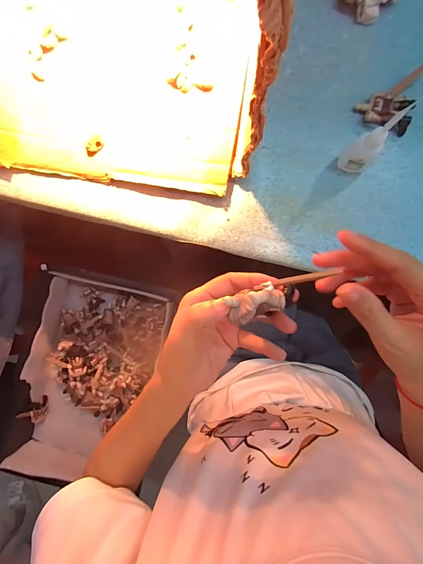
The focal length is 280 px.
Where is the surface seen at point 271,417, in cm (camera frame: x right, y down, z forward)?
(7.2, 16.3, 33.2)

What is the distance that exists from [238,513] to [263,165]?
13.27 inches

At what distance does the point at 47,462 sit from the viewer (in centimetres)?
60.4

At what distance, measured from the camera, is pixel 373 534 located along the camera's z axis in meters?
0.18

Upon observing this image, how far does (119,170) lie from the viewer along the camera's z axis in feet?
1.08

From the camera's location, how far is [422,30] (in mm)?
313

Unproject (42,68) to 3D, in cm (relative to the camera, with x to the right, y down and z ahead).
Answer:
(-20.0, -25.3, 32.6)

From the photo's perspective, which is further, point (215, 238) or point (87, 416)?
point (87, 416)

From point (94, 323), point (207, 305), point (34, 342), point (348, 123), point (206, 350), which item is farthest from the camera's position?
point (94, 323)

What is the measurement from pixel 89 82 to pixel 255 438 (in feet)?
1.45

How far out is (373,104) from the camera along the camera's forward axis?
0.30m

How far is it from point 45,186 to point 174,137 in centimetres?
17.3

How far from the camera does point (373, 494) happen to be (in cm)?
20.3

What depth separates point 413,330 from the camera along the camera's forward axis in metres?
0.18

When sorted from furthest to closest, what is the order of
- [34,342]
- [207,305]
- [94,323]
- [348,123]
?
[94,323], [34,342], [348,123], [207,305]

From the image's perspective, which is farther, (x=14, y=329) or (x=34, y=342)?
(x=14, y=329)

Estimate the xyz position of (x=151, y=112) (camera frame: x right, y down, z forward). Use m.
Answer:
(-0.071, -0.200, 0.325)

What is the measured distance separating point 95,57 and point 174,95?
0.345 ft

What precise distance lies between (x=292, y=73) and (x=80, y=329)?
0.62m

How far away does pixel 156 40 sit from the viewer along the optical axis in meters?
0.32

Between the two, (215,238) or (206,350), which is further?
(215,238)

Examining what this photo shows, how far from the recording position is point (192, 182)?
32.2 centimetres

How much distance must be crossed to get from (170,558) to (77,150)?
15.89 inches
